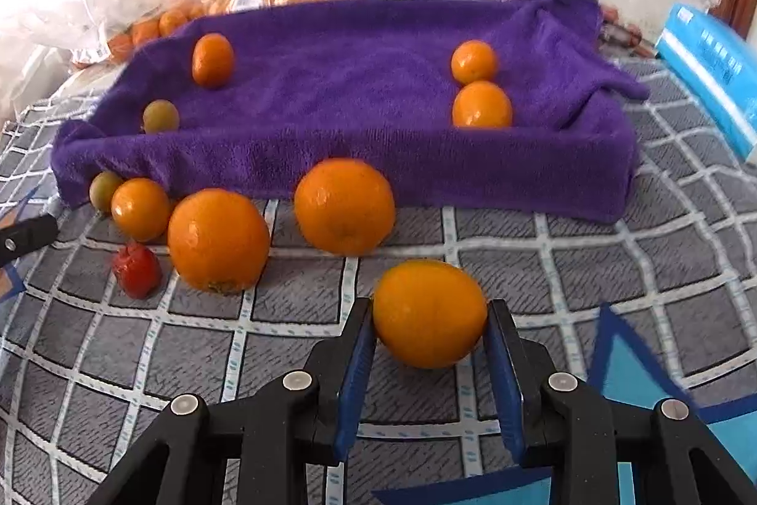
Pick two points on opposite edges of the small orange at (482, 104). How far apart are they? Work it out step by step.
True span ~ 3.0 cm
Edge pixels: (453, 104), (511, 104)
Apparent span = 511 - 453 = 58 px
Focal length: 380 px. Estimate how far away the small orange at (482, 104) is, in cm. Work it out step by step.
Distance from the camera = focal length * true span / apparent span = 380 * 3.0 / 58 = 19.7 cm
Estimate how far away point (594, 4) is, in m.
0.282
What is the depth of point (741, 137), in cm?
20.0
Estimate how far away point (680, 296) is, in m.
0.135
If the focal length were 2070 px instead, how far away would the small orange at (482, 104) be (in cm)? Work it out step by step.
Distance from the camera = focal length * true span / apparent span = 2070 * 3.0 / 58 = 107.1 cm
